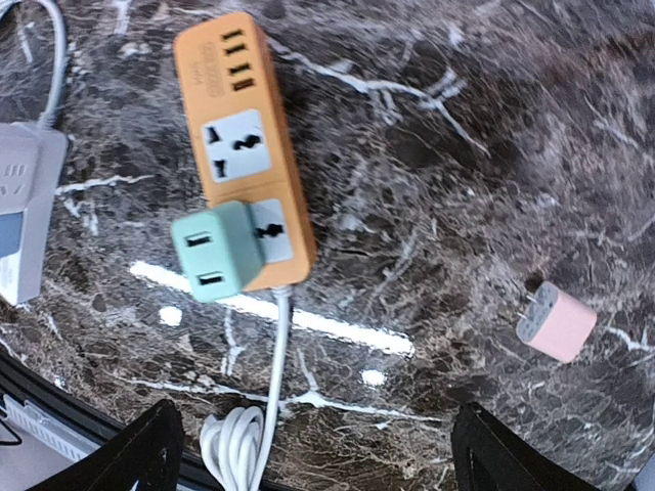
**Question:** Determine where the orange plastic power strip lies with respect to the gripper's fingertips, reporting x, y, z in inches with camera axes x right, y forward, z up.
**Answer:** (-2.0, 3.1, 5.8)

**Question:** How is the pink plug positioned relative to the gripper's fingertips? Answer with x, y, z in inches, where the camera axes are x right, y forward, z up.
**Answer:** (5.9, 3.5, 0.0)

